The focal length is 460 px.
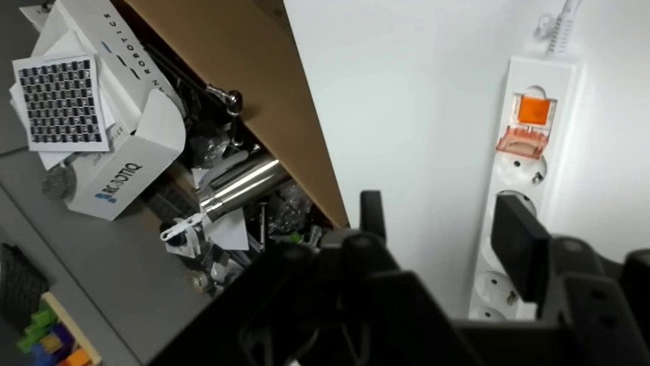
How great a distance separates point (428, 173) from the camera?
0.463 m

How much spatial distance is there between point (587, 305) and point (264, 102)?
3.134ft

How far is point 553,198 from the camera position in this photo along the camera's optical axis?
39.3 centimetres

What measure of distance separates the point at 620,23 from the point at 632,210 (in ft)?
0.490

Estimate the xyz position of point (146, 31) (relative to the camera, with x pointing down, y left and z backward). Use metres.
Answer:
(-0.346, 0.406, -1.070)

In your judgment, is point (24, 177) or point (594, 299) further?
point (24, 177)

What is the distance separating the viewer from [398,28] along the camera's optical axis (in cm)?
42.1

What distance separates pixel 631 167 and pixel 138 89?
0.957m

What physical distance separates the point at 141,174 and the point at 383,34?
846 millimetres

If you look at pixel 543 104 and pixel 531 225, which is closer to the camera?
pixel 531 225

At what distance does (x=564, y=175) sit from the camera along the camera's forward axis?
380 millimetres

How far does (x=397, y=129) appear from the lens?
18.29 inches

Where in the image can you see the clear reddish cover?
(523, 141)

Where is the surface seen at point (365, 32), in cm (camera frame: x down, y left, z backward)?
(-14.8, -4.0, -44.4)

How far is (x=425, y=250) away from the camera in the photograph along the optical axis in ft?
1.647

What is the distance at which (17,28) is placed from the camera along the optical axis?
4.846ft

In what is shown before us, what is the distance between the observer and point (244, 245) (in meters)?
1.167

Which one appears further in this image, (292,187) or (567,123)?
(292,187)
